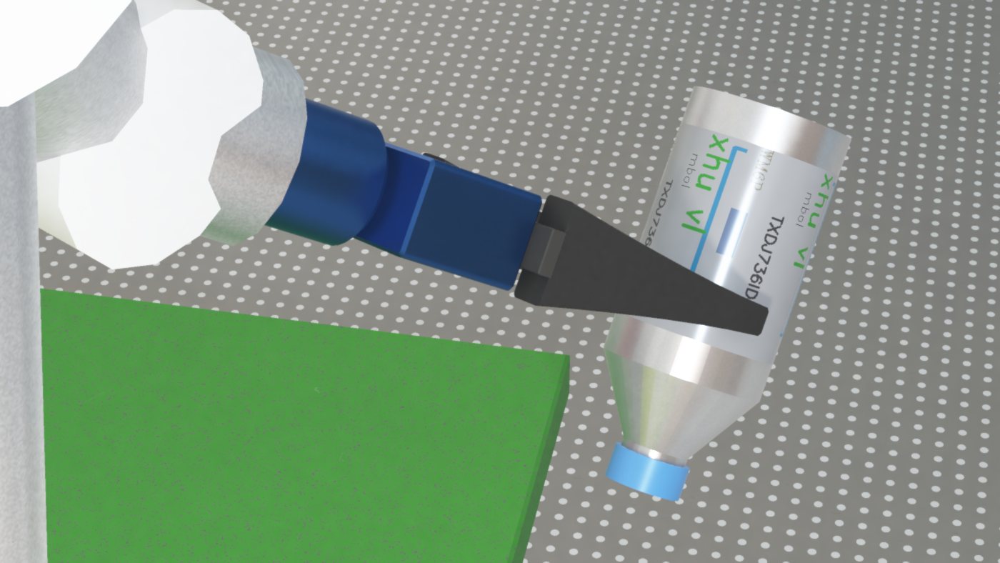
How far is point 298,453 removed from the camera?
1.120 metres

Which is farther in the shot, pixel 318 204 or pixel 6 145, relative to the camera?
pixel 318 204

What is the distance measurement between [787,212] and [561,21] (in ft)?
7.039

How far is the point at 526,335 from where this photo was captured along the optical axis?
2.444m

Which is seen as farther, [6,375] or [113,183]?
[113,183]

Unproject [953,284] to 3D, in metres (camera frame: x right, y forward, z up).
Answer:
(0.504, 2.512, -0.004)

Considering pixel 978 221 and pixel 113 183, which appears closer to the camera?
pixel 113 183

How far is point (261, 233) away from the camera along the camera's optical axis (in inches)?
102.02

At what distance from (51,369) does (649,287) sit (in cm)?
47.5

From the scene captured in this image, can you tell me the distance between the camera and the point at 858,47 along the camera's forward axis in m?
2.906

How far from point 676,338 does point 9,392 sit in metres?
0.360

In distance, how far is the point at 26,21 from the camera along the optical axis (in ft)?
1.520

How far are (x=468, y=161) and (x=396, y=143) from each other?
0.096 m

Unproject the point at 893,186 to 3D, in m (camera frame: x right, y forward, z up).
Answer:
(0.463, 2.661, 0.111)

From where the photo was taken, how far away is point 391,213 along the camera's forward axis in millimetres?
748

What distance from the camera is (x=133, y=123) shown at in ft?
2.195

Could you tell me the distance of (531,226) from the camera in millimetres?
763
